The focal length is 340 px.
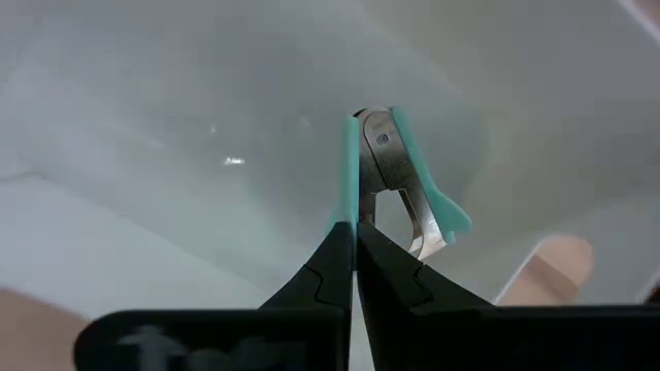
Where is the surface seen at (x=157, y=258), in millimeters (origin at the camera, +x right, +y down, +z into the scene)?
(-75, 32, 145)

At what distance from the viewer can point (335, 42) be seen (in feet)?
0.460

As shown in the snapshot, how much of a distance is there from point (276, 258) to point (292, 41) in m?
0.095

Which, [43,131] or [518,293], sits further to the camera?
[518,293]

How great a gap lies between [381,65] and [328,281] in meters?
0.108

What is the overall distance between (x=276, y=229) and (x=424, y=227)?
6.6cm

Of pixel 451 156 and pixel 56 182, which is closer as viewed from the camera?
pixel 56 182

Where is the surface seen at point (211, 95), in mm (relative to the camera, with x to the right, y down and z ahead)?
(-48, -36, 136)

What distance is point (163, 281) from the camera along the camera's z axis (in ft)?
0.481

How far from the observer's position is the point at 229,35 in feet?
0.435

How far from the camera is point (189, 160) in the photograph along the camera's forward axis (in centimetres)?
14.0

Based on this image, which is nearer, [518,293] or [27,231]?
[27,231]

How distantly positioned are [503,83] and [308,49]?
0.306 ft

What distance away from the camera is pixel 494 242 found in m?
0.176

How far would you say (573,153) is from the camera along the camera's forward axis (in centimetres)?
17.6

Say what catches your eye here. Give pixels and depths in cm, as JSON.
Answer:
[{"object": "teal plastic-and-metal staple remover", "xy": [397, 169], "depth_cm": 12.1}]

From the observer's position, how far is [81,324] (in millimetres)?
145

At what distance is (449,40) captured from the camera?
5.78 inches
